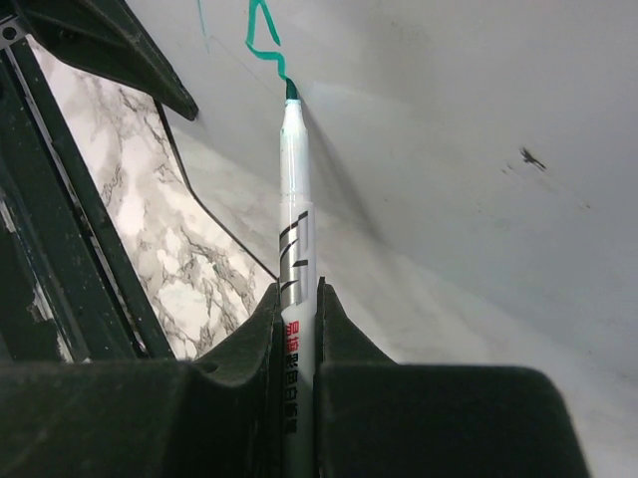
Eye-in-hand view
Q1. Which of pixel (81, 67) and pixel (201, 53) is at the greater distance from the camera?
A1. That's pixel (81, 67).

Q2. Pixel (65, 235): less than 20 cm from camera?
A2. No.

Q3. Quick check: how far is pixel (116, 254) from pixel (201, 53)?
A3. Around 28.7 cm, point to point.

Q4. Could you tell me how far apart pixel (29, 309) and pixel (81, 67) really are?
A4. I get 30.0 cm.

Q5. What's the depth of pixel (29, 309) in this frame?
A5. Looks like 38.1 cm.

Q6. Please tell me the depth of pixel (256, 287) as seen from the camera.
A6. Roughly 34.0 cm from the viewpoint.

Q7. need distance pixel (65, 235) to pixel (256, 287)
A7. Close to 20.6 cm.

